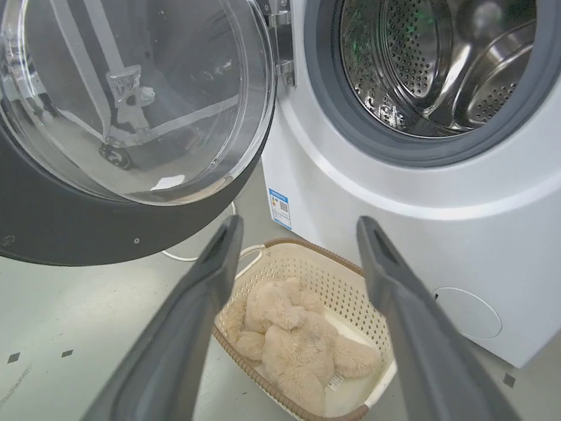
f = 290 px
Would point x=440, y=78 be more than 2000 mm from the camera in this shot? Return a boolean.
false

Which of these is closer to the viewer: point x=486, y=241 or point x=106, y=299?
point x=486, y=241

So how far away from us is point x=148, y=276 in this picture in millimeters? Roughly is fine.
approx. 745 mm

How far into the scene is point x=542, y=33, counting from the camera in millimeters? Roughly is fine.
approx. 253 mm

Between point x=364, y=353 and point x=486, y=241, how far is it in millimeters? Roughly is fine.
approx. 261 mm

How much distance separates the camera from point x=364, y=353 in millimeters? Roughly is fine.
approx. 475 mm

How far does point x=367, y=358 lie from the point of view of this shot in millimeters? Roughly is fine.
approx. 471 mm

